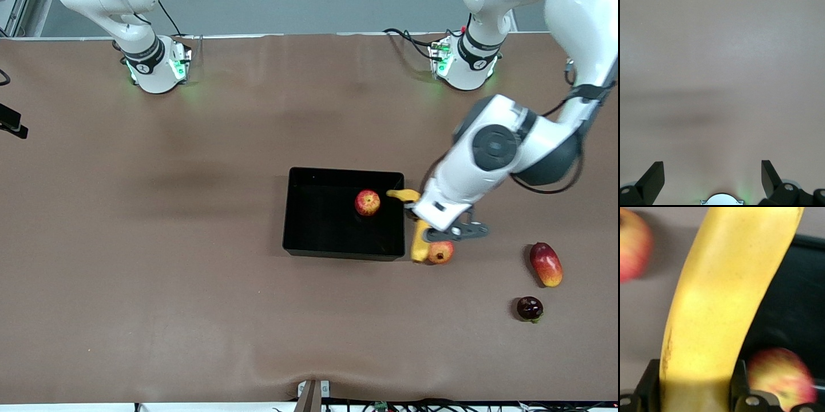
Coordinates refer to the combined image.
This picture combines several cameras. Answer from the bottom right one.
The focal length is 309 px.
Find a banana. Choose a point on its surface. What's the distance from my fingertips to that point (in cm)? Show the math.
Where the fingertips would meet: at (696, 388), depth ≈ 16.4 cm
Banana: at (729, 277), depth ≈ 11.8 cm
Ahead = object depth - fingertip depth = 11.8 - 16.4 = -4.6 cm
Right of the fingertips ≈ 1.6 cm
Down from the fingertips ≈ -6.0 cm
Total distance = √(ahead² + right² + down²) = √((-4.6)² + 1.6² + (-6.0)²) = 7.7 cm
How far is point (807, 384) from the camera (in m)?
0.319
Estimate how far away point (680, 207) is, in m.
0.349
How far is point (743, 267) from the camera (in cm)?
11.7
